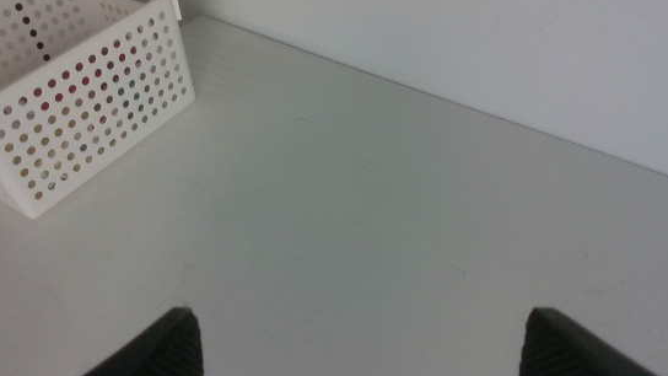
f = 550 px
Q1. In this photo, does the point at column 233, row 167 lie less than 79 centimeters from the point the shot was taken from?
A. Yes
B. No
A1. A

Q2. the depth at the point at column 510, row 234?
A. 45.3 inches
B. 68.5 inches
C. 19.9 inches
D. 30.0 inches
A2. C

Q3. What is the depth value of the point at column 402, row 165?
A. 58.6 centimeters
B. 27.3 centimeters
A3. A

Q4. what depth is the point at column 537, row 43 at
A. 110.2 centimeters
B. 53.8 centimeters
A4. B

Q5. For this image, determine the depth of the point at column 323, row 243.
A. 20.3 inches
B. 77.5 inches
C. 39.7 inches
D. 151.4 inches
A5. A

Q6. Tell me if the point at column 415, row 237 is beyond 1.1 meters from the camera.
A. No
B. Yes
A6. A

